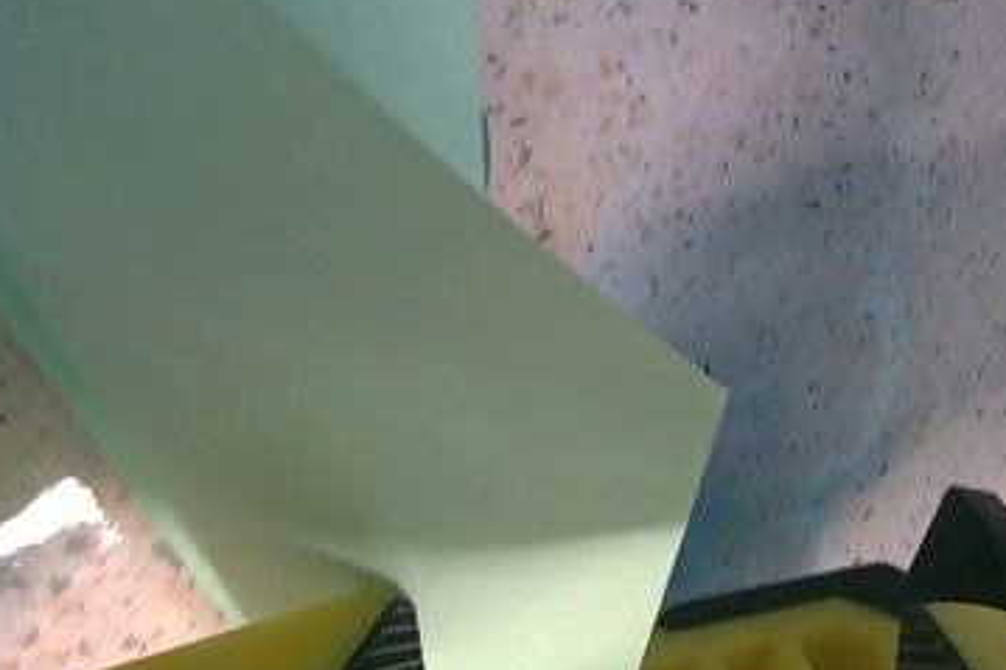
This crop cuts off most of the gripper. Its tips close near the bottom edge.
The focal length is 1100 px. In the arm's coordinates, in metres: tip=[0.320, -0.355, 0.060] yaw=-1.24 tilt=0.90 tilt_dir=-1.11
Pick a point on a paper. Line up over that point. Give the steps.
Paper: at (312, 343)
Where the gripper would land: (549, 589)
Gap right in the picture ≈ -0.021 m
Gap up in the picture ≈ 0.032 m
Picture right, in the arm's axes = (cos(yaw), sin(yaw)) = (cos(-1.24), sin(-1.24)) = (0.325, -0.946)
Picture up, in the arm's axes = (-sin(yaw), cos(yaw)) = (0.946, 0.325)
Move = gap right · picture right + gap up · picture up = -0.021 · (0.325, -0.946) + 0.032 · (0.946, 0.325) = (0.023, 0.030) m
New position = tip + move = (0.320, -0.355) + (0.023, 0.030) = (0.343, -0.325) m
Distance to move = √(0.023² + 0.030²) = 0.038 m
Lined up before the move (within 0.02 m)? 0.038 ≥ 0.02, so no
